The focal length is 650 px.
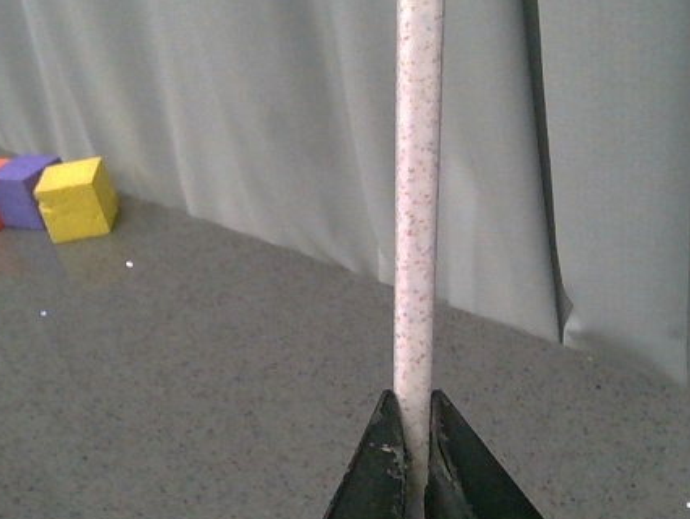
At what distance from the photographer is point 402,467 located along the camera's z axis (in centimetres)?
8.0

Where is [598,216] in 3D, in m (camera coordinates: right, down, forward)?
(0.142, -0.024, 0.361)

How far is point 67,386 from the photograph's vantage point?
48.1 cm

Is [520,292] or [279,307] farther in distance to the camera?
[279,307]

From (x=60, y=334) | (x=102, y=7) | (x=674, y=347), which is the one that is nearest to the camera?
(x=674, y=347)

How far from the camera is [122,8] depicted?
595 mm

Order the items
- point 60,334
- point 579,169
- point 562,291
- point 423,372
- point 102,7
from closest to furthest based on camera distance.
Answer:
1. point 423,372
2. point 579,169
3. point 562,291
4. point 60,334
5. point 102,7

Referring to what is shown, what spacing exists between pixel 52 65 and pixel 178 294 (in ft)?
1.142

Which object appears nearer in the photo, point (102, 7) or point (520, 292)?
point (520, 292)

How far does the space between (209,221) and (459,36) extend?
0.377 meters

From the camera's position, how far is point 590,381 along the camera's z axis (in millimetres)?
415

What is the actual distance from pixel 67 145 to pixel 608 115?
2.206ft

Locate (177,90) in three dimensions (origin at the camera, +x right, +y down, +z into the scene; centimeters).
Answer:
(-15.7, -15.9, 60.5)

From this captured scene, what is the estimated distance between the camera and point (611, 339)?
41.4 centimetres

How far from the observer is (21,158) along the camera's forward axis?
2.394 feet

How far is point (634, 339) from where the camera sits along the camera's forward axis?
1.329 ft

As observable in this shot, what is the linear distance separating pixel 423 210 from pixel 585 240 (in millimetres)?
319

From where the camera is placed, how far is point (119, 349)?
513 mm

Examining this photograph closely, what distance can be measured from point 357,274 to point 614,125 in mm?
275

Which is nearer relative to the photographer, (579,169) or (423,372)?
(423,372)

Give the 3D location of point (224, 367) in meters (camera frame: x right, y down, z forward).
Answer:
(-0.089, 0.080, 0.476)

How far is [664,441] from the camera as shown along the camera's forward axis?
14.42 inches

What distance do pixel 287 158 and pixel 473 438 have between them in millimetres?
478
